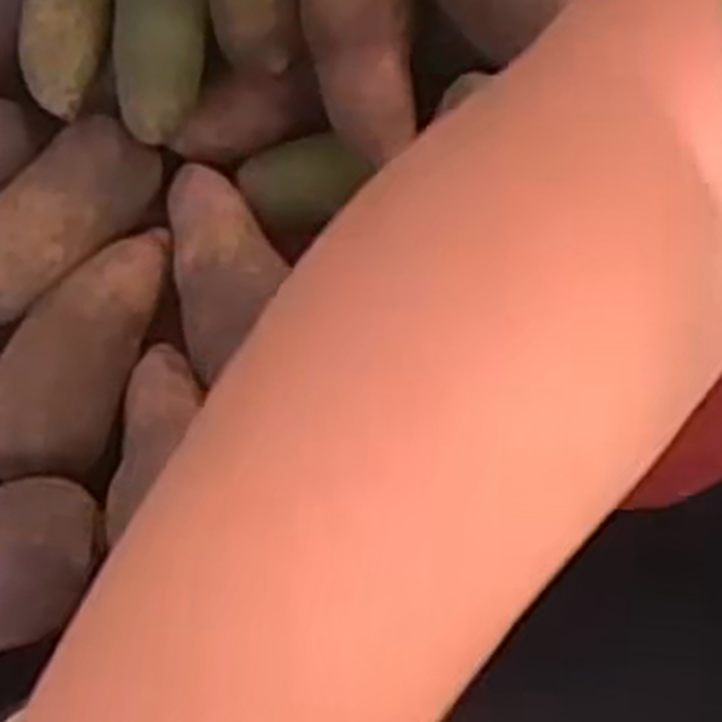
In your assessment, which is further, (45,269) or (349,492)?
(45,269)

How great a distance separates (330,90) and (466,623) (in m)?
0.60

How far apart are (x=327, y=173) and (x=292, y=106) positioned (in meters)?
0.05

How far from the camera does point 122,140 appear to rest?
30.66 inches

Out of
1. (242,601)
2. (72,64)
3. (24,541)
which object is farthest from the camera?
(72,64)

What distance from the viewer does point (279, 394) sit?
0.651 feet

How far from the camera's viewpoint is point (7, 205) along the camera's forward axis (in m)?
0.77

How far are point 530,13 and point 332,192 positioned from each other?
170mm

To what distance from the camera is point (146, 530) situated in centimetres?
19.7

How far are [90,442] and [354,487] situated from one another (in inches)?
21.33

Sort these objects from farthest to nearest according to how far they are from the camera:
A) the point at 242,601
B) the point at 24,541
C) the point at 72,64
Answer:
the point at 72,64 > the point at 24,541 > the point at 242,601

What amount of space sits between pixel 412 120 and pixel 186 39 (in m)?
0.14

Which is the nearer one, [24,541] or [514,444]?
[514,444]

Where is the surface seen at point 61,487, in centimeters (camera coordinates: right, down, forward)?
(-16.2, 6.8, 69.0)

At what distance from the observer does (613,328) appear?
19.2cm

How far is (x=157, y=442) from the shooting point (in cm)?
70.6

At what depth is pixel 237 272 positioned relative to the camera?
0.73 meters

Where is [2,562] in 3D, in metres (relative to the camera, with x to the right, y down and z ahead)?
(-0.184, 0.104, 0.657)

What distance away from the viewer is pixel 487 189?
0.644 ft

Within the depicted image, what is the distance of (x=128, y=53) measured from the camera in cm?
75.5

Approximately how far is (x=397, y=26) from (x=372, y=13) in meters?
0.02

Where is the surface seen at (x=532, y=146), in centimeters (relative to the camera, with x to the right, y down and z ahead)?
(2.6, -3.3, 19.7)

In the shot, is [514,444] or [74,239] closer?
[514,444]
